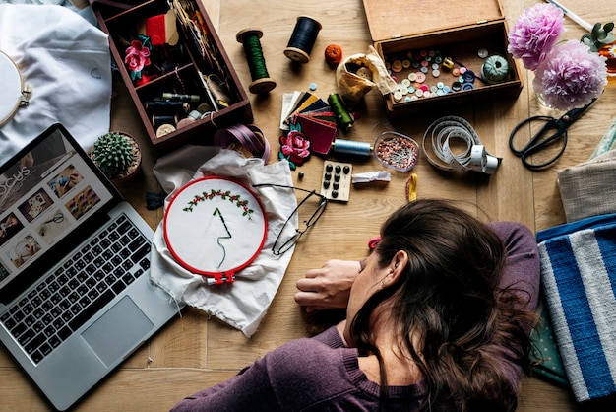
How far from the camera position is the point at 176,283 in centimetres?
134

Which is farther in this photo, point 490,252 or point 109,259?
point 109,259

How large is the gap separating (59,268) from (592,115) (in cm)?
137

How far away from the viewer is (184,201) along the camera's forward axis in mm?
1397

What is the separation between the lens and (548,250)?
1.33 meters

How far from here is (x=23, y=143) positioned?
4.52 feet

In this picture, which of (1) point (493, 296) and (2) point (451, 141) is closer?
(1) point (493, 296)

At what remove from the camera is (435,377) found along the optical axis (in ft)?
3.22

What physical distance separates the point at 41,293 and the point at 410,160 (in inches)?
37.2

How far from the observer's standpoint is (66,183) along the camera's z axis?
1259 mm

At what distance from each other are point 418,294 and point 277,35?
832 mm

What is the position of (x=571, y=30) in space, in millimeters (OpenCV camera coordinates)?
(685, -457, 1478)

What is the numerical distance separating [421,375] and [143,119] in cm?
85

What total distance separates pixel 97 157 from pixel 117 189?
0.33 feet

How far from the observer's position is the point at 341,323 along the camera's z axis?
127 centimetres

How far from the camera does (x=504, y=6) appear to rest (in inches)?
59.2

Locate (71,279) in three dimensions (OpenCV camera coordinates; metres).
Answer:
(-0.56, 0.17, 1.34)

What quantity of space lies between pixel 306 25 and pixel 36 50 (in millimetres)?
675

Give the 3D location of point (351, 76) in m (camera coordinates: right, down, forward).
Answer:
(0.11, -0.32, 1.40)

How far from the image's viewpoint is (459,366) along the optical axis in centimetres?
101

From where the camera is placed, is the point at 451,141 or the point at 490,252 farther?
the point at 451,141
